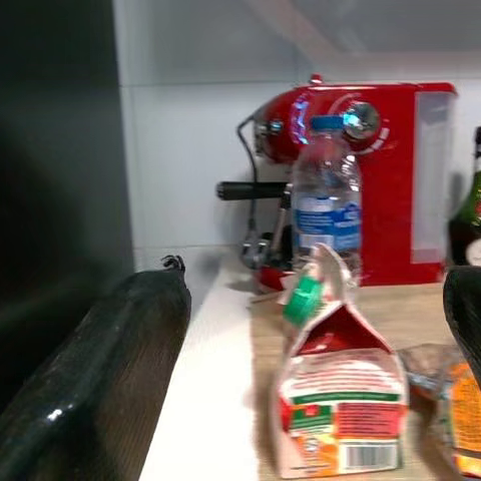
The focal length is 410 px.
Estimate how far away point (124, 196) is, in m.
0.65
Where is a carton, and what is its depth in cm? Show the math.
Pixel: (341, 401)
Edge pixels: (282, 364), (394, 353)
Size in the image = sqrt((394 - 282)^2 + (364 - 353)^2) = 113 px
Physical size ≈ 5.9 cm
Depth = focal length * physical size / size in the image = 410 * 5.9 / 113 = 21.4 cm
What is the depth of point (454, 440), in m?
0.21
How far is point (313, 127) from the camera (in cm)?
36.1
